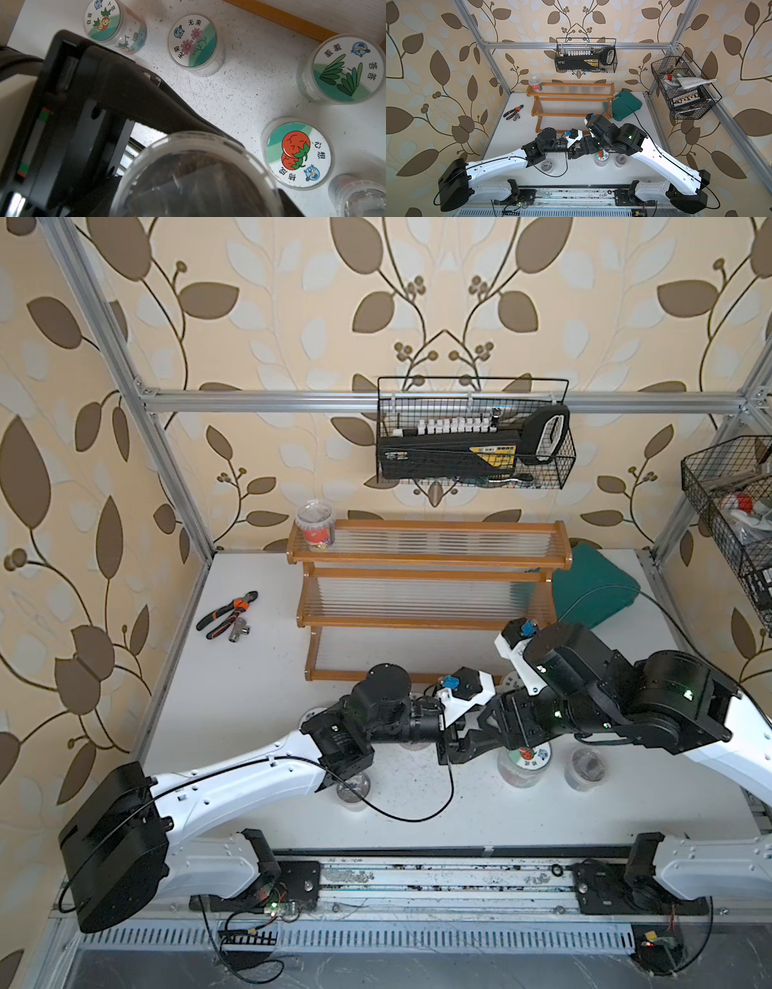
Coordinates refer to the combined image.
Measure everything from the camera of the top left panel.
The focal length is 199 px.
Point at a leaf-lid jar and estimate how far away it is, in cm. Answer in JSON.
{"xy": [347, 69], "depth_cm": 24.7}
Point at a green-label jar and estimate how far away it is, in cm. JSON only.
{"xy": [106, 19], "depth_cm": 35.3}
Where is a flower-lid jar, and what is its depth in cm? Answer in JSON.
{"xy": [193, 43], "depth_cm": 30.4}
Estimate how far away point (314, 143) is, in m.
0.250
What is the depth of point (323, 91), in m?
0.253
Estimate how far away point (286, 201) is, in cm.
7.0
